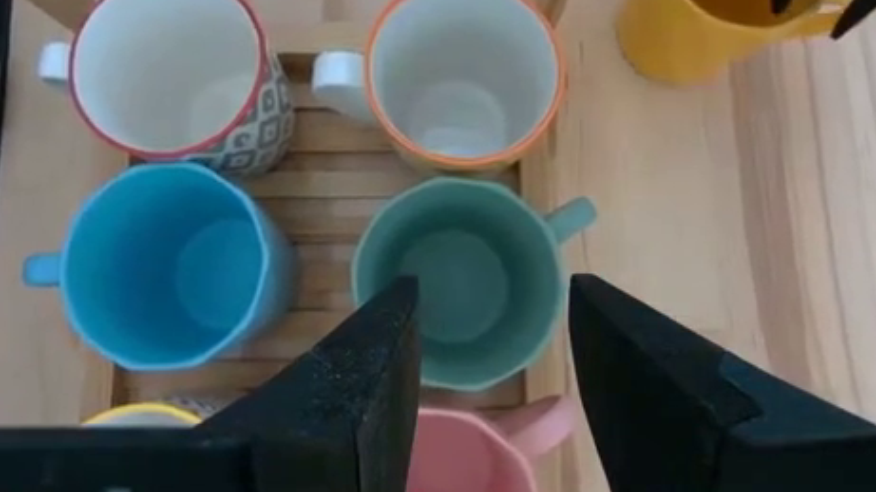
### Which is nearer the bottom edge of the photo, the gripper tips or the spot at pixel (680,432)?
the spot at pixel (680,432)

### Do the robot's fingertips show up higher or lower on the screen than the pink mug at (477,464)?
higher

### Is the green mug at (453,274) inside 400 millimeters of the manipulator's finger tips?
yep

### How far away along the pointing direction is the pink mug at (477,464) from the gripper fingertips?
~163 millimeters

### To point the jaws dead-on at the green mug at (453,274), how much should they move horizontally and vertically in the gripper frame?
left 6 millimeters and down 110 millimeters

